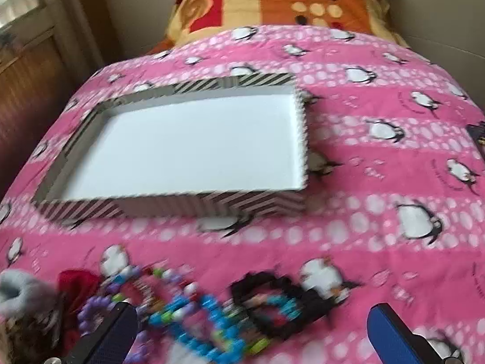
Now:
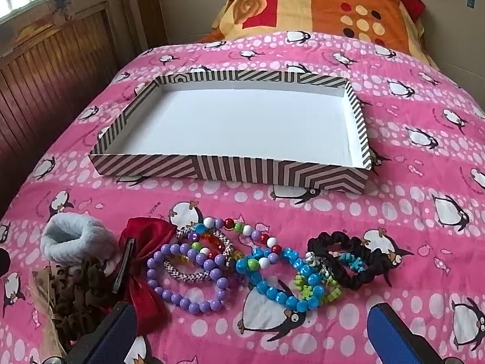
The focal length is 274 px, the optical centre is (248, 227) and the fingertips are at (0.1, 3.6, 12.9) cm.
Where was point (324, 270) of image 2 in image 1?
[246, 319]
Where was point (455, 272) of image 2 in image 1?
[421, 300]
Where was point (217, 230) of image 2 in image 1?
[136, 279]
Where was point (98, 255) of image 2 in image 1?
[39, 310]
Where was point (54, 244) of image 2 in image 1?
[2, 302]
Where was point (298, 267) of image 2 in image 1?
[215, 318]
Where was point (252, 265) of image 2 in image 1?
[166, 320]
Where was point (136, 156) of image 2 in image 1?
[66, 203]
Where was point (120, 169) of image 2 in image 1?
[58, 214]
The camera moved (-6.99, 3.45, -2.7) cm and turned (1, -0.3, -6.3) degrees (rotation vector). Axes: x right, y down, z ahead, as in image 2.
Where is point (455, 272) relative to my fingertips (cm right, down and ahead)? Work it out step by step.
Same point in image 1: (421, 300)
Lens distortion: too large to triangulate
Depth ≈ 21.3 cm
Right of the camera ≈ 20.7 cm
Down from the camera ≈ 4.4 cm
From the fingertips = (right, down, depth) - fingertips = (20.7, 4.4, 21.3) - (0.1, 3.6, 12.9) = (20.6, 0.8, 8.4) cm
Would the fingertips close on that exact spot? no
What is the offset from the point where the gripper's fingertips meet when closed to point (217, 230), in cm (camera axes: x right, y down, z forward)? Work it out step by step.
Same point in image 1: (136, 279)
Lens distortion: too large to triangulate
Depth ≈ 24.3 cm
Right of the camera = (x - centre x) * depth / focal length = (217 - 248) * 24.3 / 274 = -2.7 cm
Down from the camera = (y - centre y) * depth / focal length = (230 - 227) * 24.3 / 274 = 0.3 cm
From the fingertips = (right, down, depth) - fingertips = (-2.7, 0.3, 24.3) - (0.1, 3.6, 12.9) = (-2.8, -3.3, 11.4) cm
Would the fingertips close on that exact spot? no
